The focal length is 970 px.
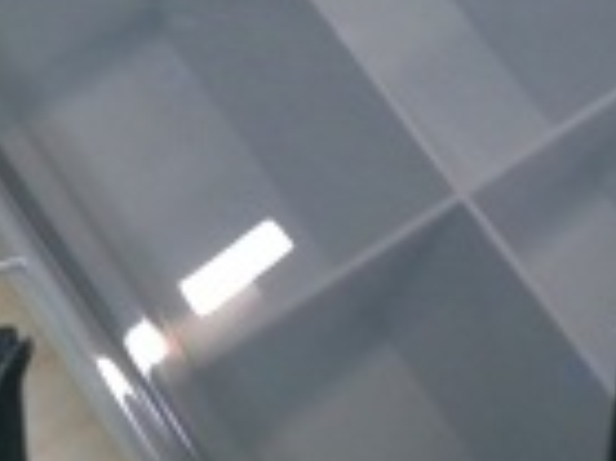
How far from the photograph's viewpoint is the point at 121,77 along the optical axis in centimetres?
20.2

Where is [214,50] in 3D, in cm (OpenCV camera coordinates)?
(-2.0, -3.7, 20.3)

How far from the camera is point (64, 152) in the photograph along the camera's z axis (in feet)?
0.629

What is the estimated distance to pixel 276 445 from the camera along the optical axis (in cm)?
18.1

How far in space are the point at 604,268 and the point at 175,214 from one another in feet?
0.295

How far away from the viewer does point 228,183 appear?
0.652 ft

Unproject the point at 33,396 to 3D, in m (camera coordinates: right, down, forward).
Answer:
(-0.053, 0.032, 0.179)

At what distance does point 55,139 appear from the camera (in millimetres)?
192

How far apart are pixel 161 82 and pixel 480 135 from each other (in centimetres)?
7.0

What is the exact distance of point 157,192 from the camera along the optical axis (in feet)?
0.639

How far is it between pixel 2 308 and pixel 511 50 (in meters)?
0.123

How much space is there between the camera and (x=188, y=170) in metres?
0.198

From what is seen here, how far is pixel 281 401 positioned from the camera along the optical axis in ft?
0.604

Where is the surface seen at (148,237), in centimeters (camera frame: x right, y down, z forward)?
(-3.2, 0.2, 19.1)

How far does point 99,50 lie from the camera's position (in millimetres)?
202
